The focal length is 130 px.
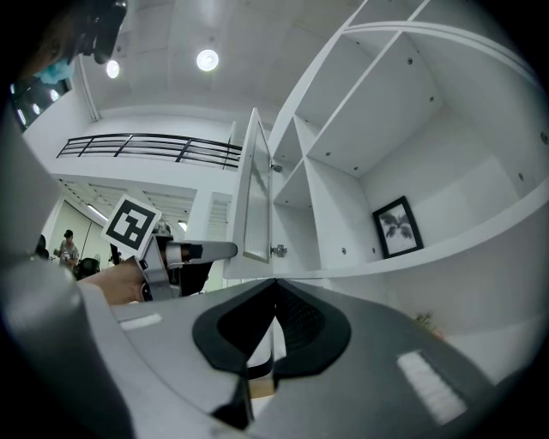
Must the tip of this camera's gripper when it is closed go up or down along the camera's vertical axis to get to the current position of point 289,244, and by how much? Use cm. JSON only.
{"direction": "down", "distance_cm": 5.9}

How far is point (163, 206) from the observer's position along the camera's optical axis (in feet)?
7.656

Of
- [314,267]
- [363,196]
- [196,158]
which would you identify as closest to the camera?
[363,196]

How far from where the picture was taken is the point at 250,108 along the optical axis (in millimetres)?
2771

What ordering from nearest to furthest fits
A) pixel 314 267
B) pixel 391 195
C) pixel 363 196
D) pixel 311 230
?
pixel 391 195, pixel 363 196, pixel 314 267, pixel 311 230

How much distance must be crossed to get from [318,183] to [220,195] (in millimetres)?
1754

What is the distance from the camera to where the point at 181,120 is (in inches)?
95.16

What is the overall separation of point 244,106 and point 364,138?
379.3cm

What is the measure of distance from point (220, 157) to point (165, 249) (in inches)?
99.78

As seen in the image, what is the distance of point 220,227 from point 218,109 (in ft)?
9.911

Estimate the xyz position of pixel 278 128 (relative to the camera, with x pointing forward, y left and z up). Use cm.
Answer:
(175.6, -3.4, 137.5)

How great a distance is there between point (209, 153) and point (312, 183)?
2.574 meters

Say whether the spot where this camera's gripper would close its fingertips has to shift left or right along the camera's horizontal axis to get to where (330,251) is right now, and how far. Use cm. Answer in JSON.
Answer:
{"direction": "right", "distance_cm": 11.4}

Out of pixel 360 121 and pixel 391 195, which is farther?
pixel 391 195

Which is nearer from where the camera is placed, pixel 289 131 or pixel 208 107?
pixel 289 131

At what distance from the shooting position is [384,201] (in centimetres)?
32.0

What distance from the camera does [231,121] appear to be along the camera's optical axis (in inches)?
111.73

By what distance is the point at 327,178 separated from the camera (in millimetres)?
335

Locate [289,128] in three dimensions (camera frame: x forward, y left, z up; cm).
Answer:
(54.5, -6.4, 42.8)

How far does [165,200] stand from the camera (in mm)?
2178

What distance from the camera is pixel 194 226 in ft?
4.689

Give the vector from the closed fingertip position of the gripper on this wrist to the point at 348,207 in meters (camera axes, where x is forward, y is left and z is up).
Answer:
(0.213, -0.202, 0.081)

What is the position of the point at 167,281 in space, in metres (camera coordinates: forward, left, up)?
(0.120, 0.132, -0.078)

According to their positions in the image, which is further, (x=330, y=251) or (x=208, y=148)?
(x=208, y=148)

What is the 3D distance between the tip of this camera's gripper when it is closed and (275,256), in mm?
387

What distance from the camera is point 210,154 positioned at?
212.2 centimetres

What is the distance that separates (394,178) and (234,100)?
4.061 m
